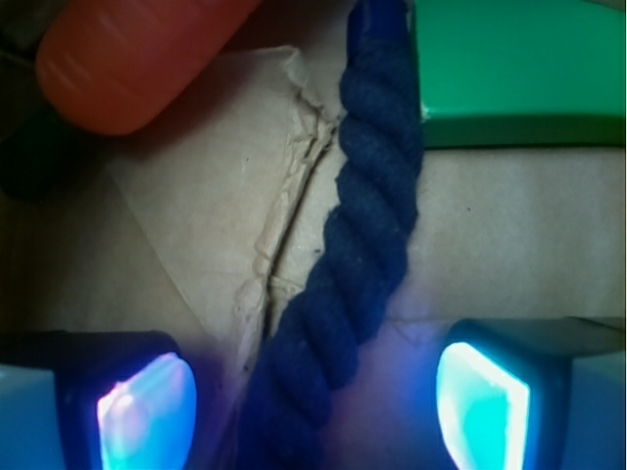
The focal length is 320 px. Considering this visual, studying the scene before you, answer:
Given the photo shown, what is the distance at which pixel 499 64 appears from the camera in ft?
0.191

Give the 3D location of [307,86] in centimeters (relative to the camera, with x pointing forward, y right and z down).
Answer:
(7.1, 0.2, -3.4)

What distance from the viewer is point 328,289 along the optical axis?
2.39 inches

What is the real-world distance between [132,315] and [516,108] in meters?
0.098

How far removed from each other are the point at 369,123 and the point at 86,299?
0.283 ft

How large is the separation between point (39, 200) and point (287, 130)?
0.079 m

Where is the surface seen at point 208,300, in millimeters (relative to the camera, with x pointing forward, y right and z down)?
(78, -22, 15)

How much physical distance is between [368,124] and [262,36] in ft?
0.136

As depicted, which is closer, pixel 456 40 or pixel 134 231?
pixel 456 40

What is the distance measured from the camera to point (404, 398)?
0.067 meters

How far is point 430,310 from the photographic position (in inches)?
2.67

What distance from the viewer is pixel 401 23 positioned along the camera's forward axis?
0.207 feet

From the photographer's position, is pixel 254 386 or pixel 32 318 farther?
pixel 32 318

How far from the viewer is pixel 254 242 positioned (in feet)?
0.251

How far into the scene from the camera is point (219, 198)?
8.0 centimetres

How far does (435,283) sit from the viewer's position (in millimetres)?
68

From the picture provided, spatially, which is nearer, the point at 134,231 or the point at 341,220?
the point at 341,220

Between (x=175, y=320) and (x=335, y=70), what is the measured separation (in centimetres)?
7.2

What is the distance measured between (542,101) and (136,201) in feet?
0.310

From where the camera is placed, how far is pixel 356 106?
0.063 meters

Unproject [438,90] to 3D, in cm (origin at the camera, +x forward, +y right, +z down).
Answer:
(6.0, 2.7, -2.9)
